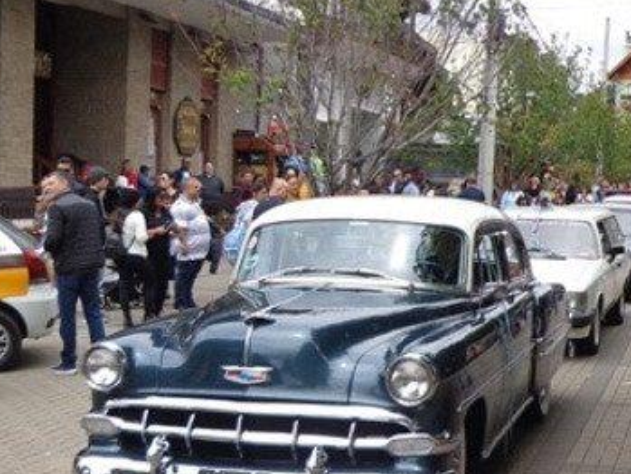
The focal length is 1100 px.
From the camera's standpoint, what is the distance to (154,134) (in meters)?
25.8

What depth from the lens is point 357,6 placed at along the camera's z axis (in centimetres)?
1463

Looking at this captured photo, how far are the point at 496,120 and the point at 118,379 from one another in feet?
53.5

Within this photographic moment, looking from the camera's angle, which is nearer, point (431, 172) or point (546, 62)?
point (546, 62)

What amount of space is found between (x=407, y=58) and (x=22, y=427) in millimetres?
8805

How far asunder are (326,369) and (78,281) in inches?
204

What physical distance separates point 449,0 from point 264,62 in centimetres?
340

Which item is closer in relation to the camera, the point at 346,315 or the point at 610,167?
the point at 346,315

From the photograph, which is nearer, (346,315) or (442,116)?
(346,315)

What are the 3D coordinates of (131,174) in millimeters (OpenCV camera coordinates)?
(-3614, -1240, 21853)

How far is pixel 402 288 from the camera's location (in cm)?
654

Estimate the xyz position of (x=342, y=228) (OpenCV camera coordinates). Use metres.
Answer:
(0.18, -0.05, 6.99)

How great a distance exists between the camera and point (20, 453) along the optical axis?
7473mm

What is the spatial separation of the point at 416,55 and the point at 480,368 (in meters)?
10.0

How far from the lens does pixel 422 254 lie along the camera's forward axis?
678cm

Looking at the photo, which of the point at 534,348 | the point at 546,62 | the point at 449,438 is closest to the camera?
the point at 449,438

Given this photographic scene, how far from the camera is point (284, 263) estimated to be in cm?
699

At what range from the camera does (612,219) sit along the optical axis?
46.1ft

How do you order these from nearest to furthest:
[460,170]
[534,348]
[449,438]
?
[449,438] → [534,348] → [460,170]

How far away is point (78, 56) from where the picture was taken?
2435cm

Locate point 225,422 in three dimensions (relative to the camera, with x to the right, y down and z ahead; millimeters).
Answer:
(-429, 890, 5364)

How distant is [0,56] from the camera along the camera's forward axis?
20.0 m

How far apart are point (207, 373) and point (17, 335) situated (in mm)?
5544
